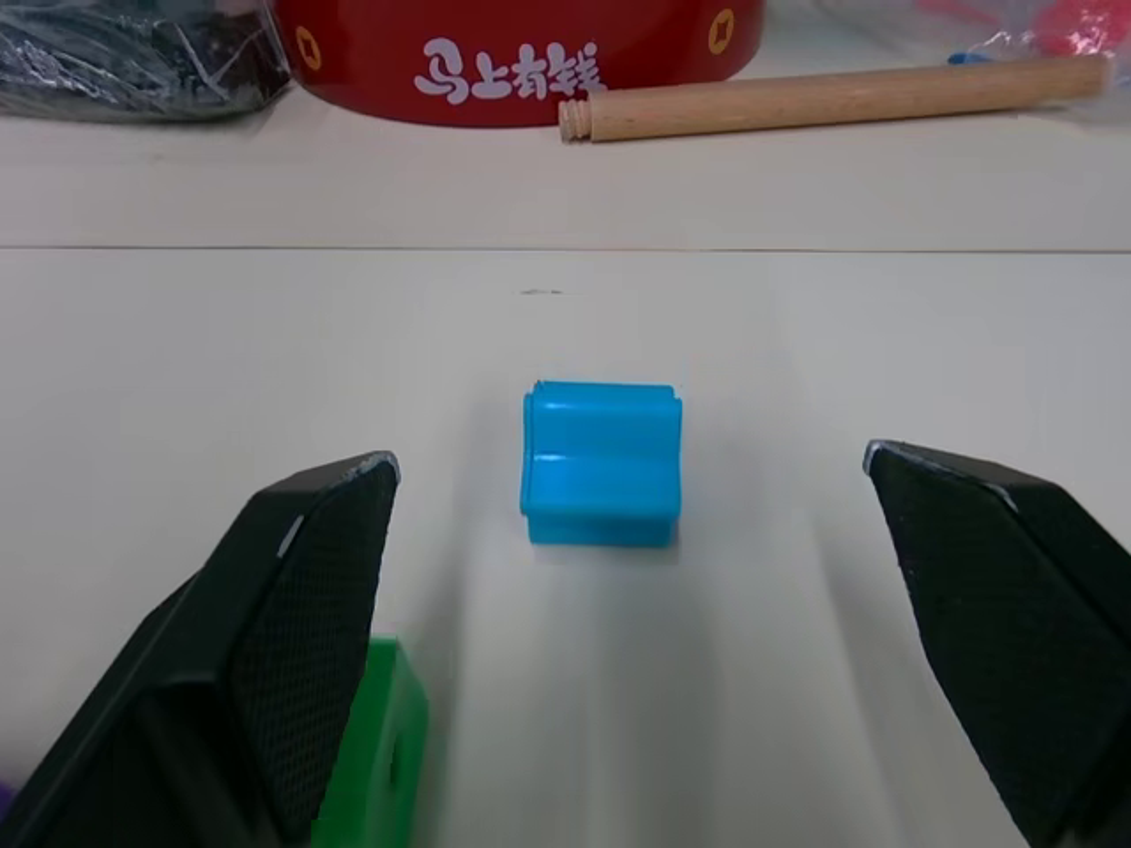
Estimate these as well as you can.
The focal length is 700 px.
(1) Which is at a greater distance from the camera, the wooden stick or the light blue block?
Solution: the wooden stick
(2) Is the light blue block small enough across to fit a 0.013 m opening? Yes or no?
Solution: no
